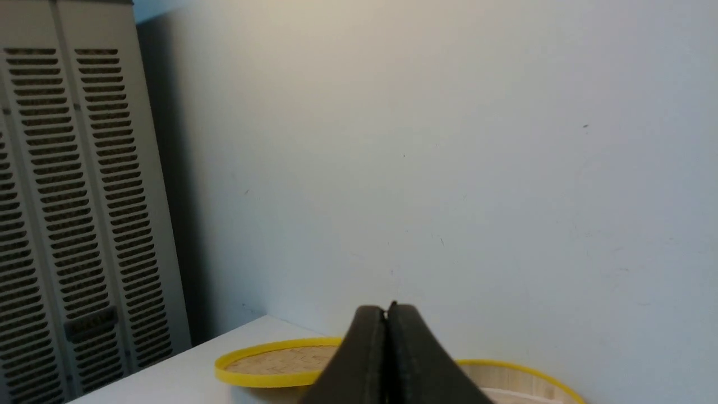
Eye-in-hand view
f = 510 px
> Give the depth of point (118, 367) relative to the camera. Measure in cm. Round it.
108 centimeters
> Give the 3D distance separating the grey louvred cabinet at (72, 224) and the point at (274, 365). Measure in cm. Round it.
49 centimeters
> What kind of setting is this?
Indoors, beside a plain pale wall
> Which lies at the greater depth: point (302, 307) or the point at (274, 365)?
point (302, 307)
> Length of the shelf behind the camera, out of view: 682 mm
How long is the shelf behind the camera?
The shelf behind the camera is 682 mm long.
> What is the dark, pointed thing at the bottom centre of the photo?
The gripper's fingers
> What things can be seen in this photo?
A tall vented unit, a plain wall, two round yellow-rimmed objects on a white surface, and dark gripper fingers are in view.
